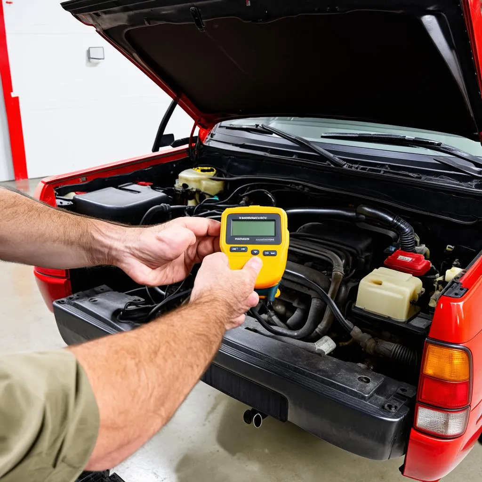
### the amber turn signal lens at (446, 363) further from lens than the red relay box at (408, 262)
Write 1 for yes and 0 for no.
0

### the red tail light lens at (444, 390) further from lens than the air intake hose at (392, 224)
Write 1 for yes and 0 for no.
0

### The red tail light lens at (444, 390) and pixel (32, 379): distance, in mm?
1434 mm.

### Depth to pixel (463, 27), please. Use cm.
254.2 cm.

